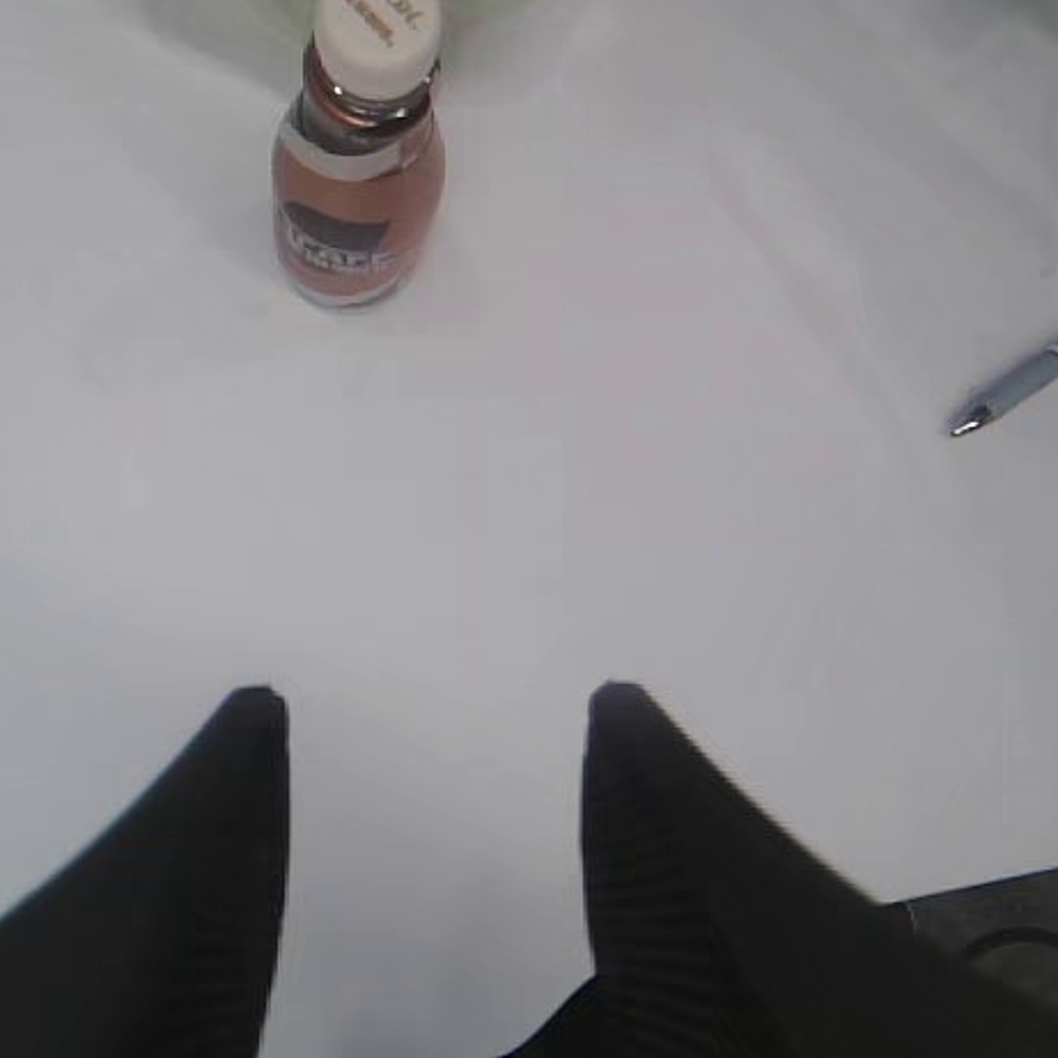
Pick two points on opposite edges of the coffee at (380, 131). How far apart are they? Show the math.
True span ~ 5.2 cm
Endpoints: (276, 131), (439, 131)
Apparent span = 439 - 276 = 163 px
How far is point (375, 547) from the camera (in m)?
0.429
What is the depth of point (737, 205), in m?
0.466
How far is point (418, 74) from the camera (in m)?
0.293
